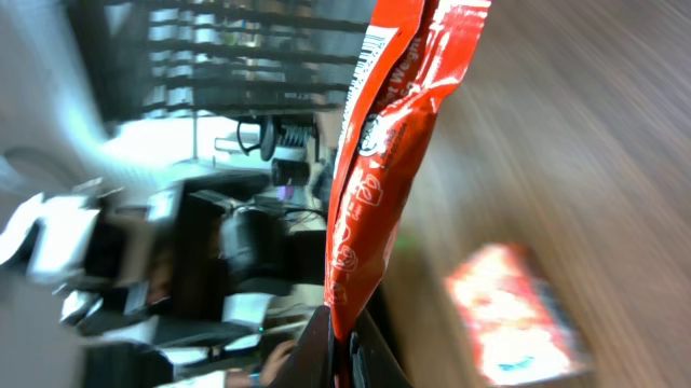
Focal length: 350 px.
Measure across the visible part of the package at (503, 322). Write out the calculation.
Actual span ≈ 5.6 cm
Endpoints: (471, 337), (555, 300)
Span in pixels = sqrt((555 - 471)^2 + (337 - 300)^2) = 92 px
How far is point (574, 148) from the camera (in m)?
0.193
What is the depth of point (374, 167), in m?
0.073
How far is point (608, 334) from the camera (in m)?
0.177
